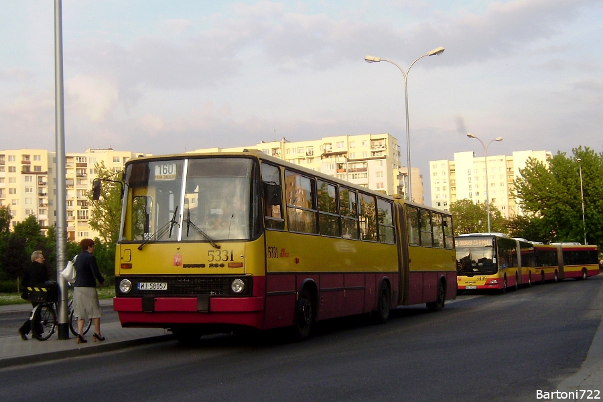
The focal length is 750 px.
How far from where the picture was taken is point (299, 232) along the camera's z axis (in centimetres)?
1292

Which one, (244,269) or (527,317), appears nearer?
(244,269)

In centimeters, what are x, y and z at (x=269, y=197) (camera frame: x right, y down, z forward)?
(-50, -5, 1142)

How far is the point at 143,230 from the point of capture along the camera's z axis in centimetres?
1173

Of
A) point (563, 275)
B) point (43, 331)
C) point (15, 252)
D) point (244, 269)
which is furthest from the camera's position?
point (15, 252)

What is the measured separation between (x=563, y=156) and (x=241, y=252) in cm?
7130

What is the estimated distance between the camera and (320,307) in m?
13.6

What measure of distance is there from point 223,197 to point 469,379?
477 centimetres

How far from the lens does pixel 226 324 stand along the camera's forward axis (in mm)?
11117

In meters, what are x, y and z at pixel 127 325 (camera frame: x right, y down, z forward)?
(-2.69, 1.94, 11.59)

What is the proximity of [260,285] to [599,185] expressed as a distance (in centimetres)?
6870

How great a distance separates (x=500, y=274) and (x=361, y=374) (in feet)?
91.1

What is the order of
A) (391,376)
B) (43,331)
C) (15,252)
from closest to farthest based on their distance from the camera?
1. (391,376)
2. (43,331)
3. (15,252)

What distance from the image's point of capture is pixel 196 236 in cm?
1134

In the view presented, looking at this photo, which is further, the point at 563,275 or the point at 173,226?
the point at 563,275

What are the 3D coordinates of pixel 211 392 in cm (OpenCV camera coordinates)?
(-94, 200, 782)

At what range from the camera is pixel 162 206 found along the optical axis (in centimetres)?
1167

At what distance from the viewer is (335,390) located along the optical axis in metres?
7.82

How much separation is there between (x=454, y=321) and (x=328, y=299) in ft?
14.5

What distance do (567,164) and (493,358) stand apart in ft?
228

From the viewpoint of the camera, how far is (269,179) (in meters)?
12.1

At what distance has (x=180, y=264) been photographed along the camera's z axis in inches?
444

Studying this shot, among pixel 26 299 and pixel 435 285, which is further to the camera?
pixel 435 285
